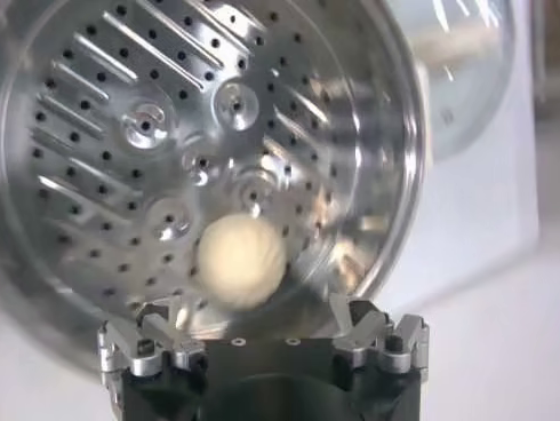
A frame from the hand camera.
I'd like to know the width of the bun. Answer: ~0.069 metres.
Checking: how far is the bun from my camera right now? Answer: ~0.281 metres.
